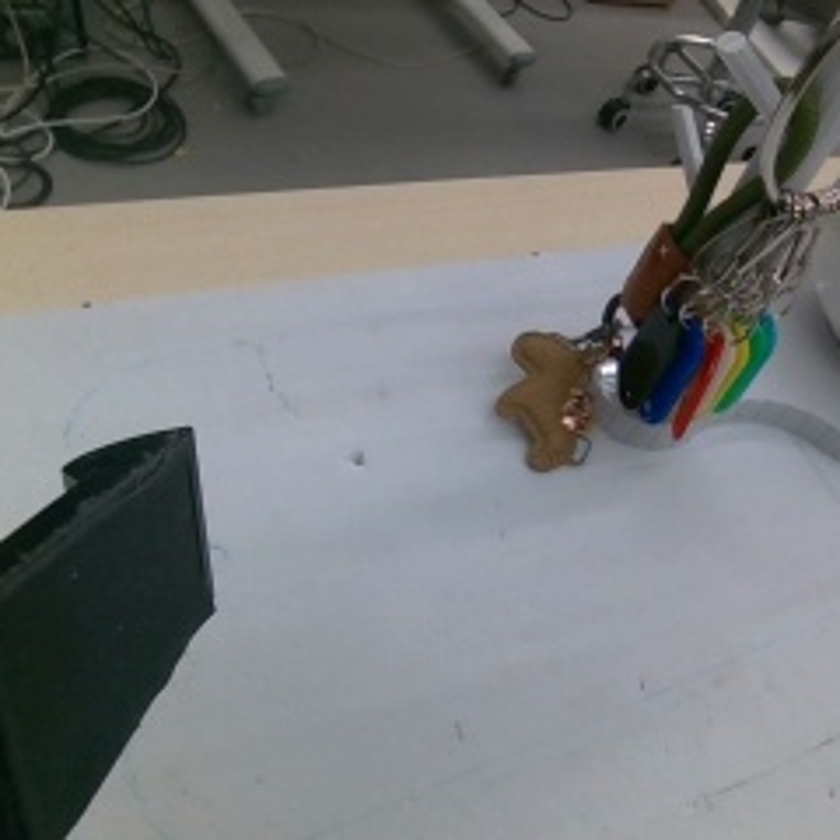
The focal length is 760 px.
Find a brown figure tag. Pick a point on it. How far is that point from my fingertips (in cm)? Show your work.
Where the fingertips would meet: pixel (562, 462), depth ≈ 11.2 cm
Brown figure tag: pixel (547, 404), depth ≈ 30.3 cm
Ahead = object depth - fingertip depth = 30.3 - 11.2 = 19.1 cm
Right of the fingertips ≈ 1.2 cm
Down from the fingertips ≈ -1.2 cm
Straight-line distance = sqrt(ahead^2 + right^2 + down^2) = sqrt(19.1^2 + 1.2^2 + (-1.2)^2) = 19.2 cm
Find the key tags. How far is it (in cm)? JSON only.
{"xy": [691, 358], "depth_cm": 26.0}
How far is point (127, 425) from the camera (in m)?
0.26
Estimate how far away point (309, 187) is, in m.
1.30
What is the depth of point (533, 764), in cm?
23.0
